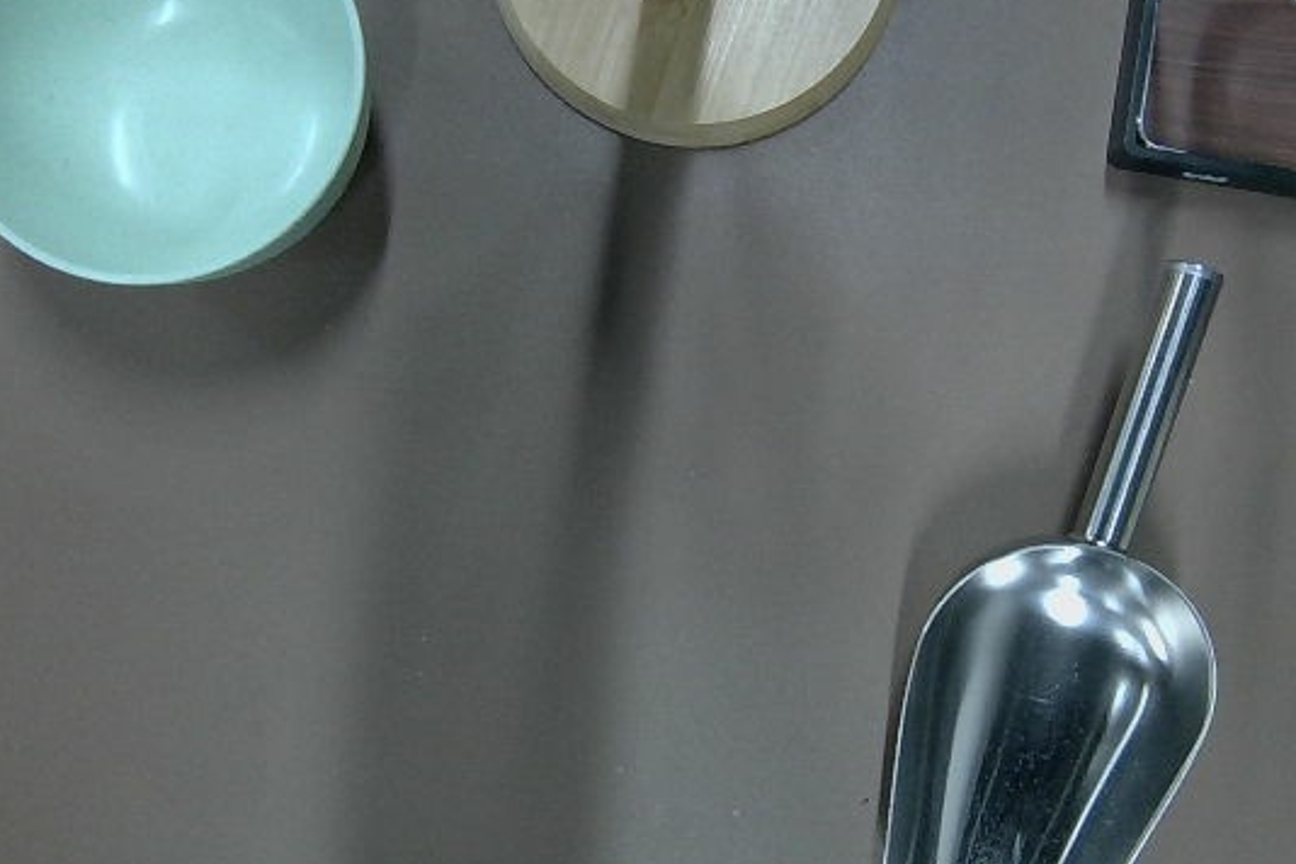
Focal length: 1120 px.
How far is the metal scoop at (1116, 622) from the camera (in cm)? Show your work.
Actual size ≈ 7.8 cm
Edges: (998, 558), (1213, 675)
Size in pixels = sqrt((1213 - 998)^2 + (675 - 558)^2) = 245 px
Distance from the camera = focal length * actual size / size in pixels = 1120 * 7.8 / 245 = 35.7 cm
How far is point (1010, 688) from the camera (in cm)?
36.8
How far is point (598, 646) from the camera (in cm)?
39.5
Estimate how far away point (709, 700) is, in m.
0.395
